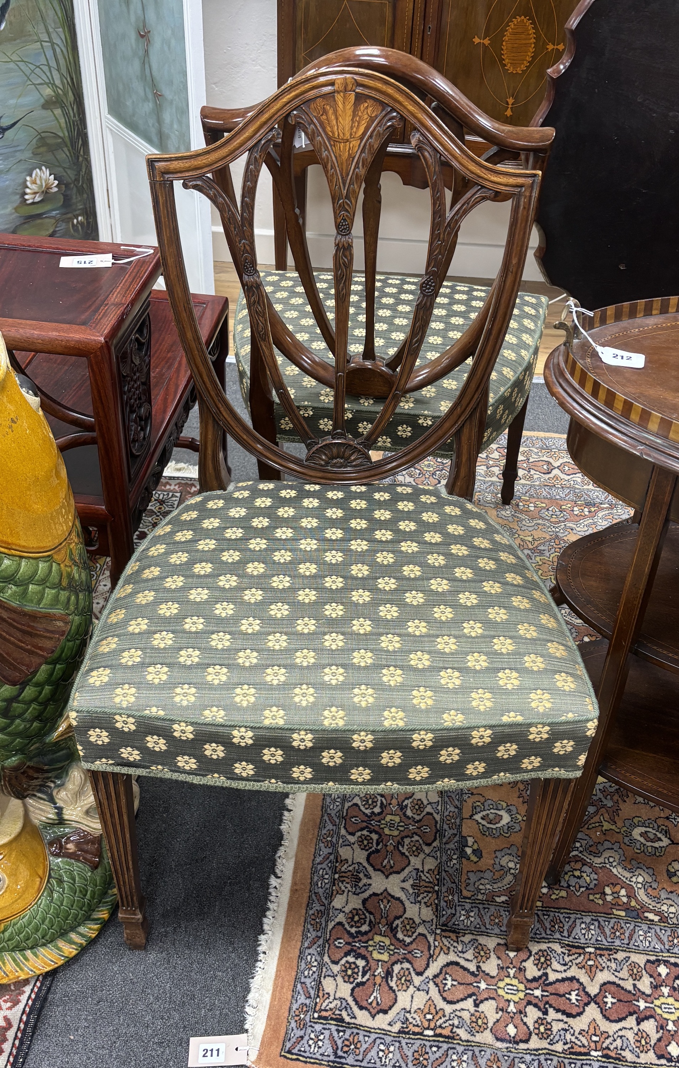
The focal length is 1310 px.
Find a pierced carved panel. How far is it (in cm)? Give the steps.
Location: (136, 385)
Endpoints: (134, 466), (142, 314)
Apparent span = √((142 - 134)² + (466 - 314)²) = 152 px
Real span ≈ 21.0 cm
Depth = focal length · real span / apparent span = 1310 · 21.0 / 152 = 181.0 cm
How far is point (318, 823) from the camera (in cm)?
174.1
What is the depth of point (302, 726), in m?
1.329
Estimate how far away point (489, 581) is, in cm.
148.3
